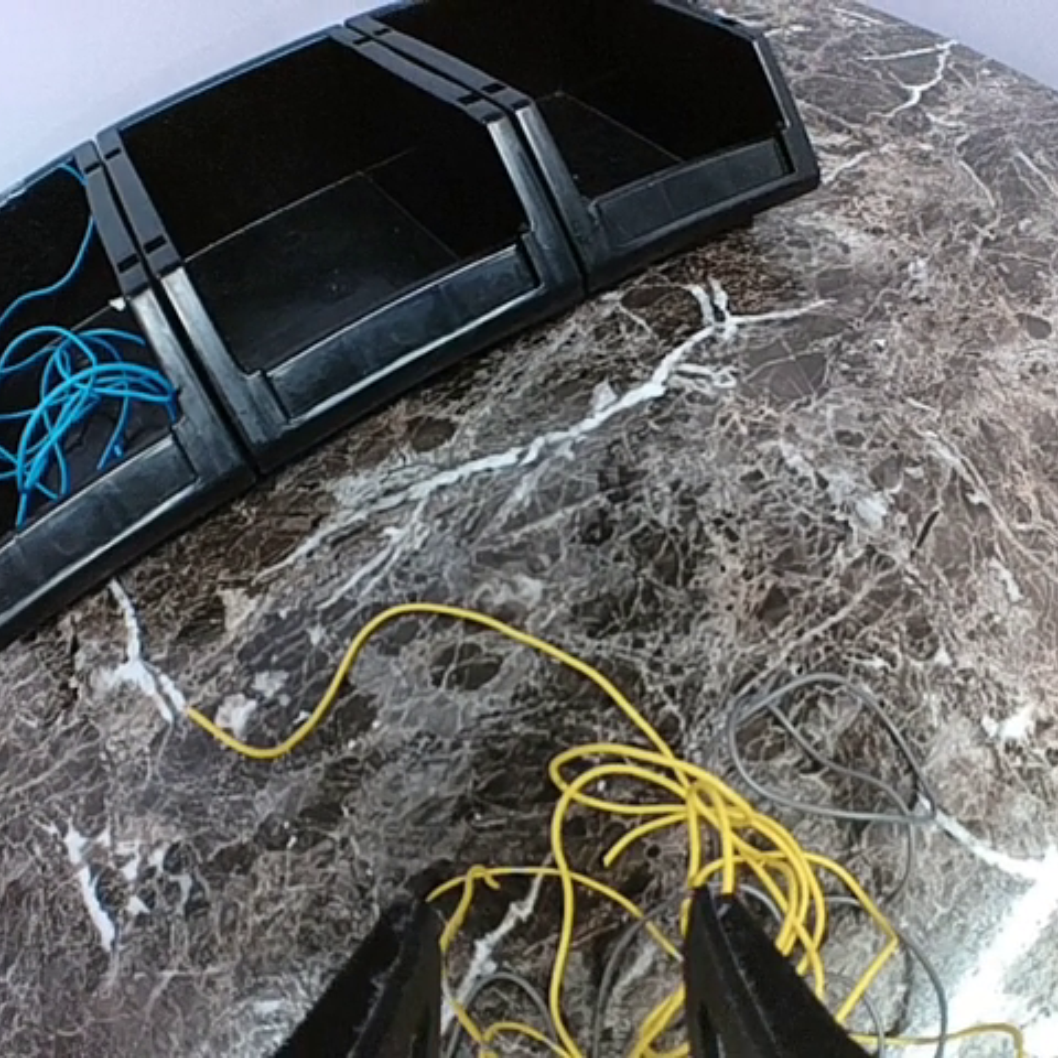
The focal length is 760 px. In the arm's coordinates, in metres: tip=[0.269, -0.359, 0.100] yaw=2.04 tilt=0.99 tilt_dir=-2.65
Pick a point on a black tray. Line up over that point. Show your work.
Black tray: pixel (347, 225)
Going straight down, the gripper lands at: (578, 947)
Error right in the picture ~ -0.093 m
Error up in the picture ~ 0.280 m
Picture right, in the arm's axes = (cos(yaw), sin(yaw)) = (cos(2.04), sin(2.04)) = (-0.452, 0.892)
Picture up, in the arm's axes = (-sin(yaw), cos(yaw)) = (-0.892, -0.452)
Move = error right * picture right + error up * picture up = -0.093 * (-0.452, 0.892) + 0.280 * (-0.892, -0.452) = (-0.208, -0.210) m
Target = tip + move = (0.269, -0.359) + (-0.208, -0.210) = (0.061, -0.569) m
Length of the move = sqrt((-0.208)**2 + (-0.210)**2) = 0.296 m
Already lined up (within 0.02 m)? 0.296 >= 0.02, so no
